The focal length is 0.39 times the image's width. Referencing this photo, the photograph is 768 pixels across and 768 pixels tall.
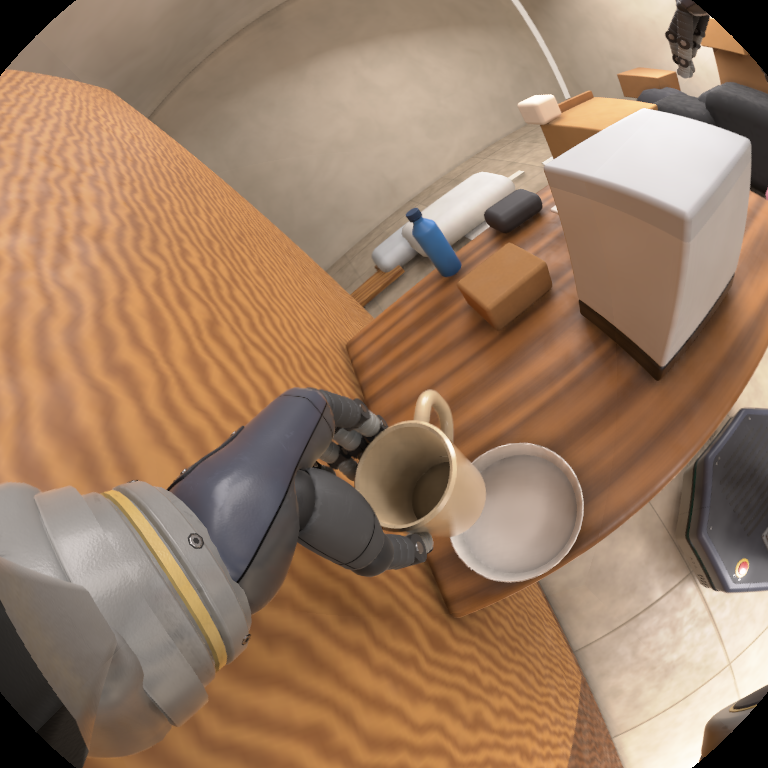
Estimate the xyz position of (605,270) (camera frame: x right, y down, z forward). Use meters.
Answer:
(0.236, -0.121, 0.238)

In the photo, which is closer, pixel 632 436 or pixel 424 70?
pixel 632 436

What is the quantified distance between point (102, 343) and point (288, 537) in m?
0.22

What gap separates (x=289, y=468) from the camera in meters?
0.09

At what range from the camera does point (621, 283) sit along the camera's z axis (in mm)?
225

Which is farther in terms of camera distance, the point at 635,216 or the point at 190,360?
the point at 190,360

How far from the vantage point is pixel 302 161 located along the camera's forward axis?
2.12 metres

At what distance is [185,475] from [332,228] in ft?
10.09

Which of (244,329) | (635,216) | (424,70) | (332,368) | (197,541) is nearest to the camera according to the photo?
(197,541)

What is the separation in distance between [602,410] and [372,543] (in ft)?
1.10

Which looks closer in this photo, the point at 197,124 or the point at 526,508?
the point at 526,508

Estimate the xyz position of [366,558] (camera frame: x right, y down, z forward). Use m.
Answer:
(-0.007, 0.067, 0.101)

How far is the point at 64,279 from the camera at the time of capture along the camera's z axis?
135 mm

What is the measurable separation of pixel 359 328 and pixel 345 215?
7.323 feet

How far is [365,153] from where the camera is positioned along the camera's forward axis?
7.293 feet

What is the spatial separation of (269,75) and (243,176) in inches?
40.63

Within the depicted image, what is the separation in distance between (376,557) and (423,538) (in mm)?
53

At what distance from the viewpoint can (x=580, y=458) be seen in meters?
0.29

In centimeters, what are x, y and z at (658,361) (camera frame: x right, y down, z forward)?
(31.1, -2.5, 23.3)

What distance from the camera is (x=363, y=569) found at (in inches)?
4.12

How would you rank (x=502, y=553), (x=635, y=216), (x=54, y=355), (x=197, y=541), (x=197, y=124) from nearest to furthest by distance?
(x=197, y=541) → (x=54, y=355) → (x=635, y=216) → (x=502, y=553) → (x=197, y=124)

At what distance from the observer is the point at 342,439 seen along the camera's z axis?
0.647 ft

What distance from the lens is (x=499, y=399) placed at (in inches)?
15.55
